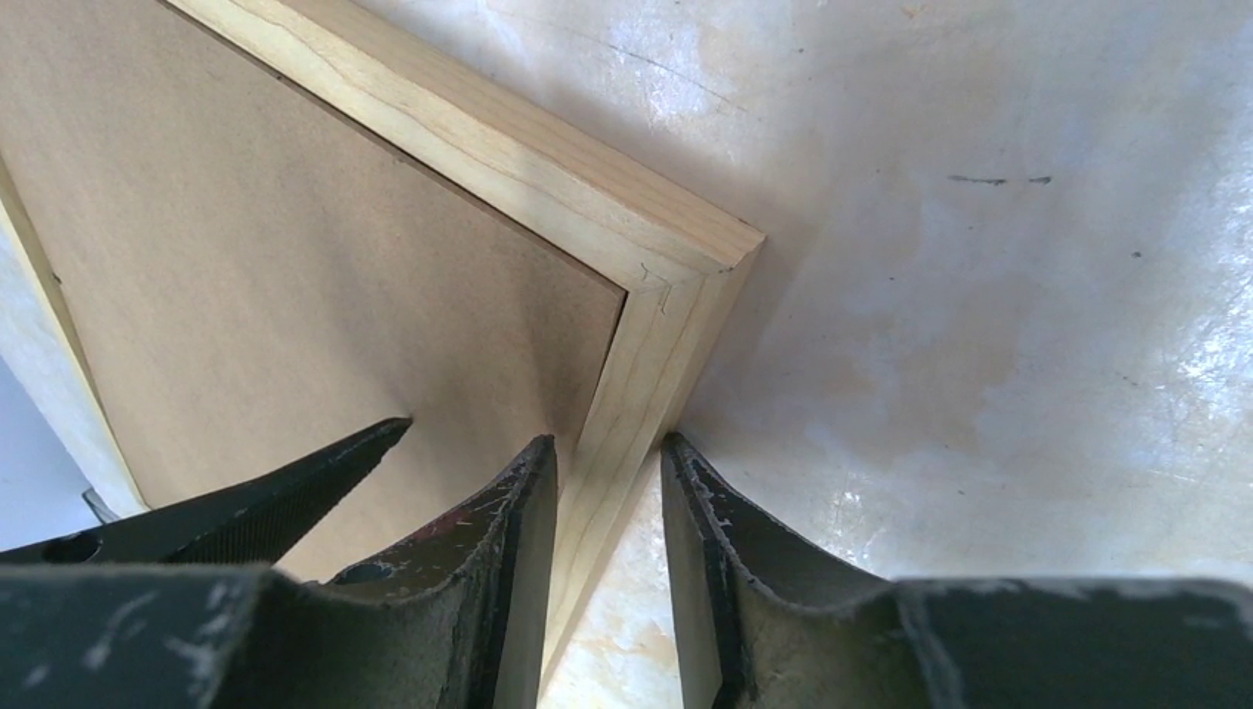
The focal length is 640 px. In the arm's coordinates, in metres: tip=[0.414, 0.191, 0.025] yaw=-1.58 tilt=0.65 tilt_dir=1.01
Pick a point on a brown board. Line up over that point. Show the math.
Brown board: at (306, 296)
Spot straight below the gripper: (610, 446)
Offset right in the image ≈ -0.108 m
Offset up in the image ≈ 0.011 m
Image right, in the arm's axes = (cos(yaw), sin(yaw)) = (cos(-1.58), sin(-1.58)) = (-0.009, -1.000)
Image up, in the arm's axes = (-sin(yaw), cos(yaw)) = (1.000, -0.009)
Move = offset right × image right + offset up × image up = -0.108 × (-0.009, -1.000) + 0.011 × (1.000, -0.009) = (0.012, 0.108) m
New position = tip + move = (0.414, 0.191) + (0.012, 0.108) = (0.426, 0.299) m
Length of the move = √(0.012² + 0.108²) = 0.109 m
Lined up already (within 0.02 m)? 0.109 ≥ 0.02, so no
